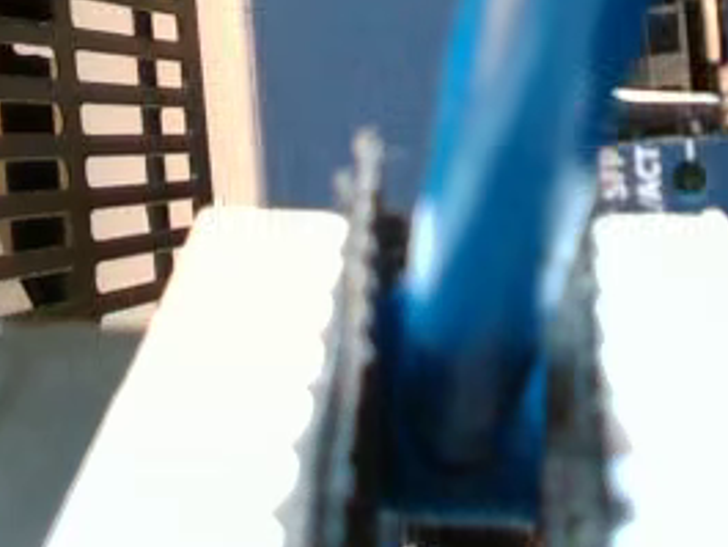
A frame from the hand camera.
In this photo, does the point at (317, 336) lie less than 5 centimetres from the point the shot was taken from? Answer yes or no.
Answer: no
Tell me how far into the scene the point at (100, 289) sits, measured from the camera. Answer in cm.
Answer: approx. 47.0 centimetres
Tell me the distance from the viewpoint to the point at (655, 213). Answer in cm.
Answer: approx. 11.8 centimetres
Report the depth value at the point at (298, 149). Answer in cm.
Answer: approx. 12.5 centimetres
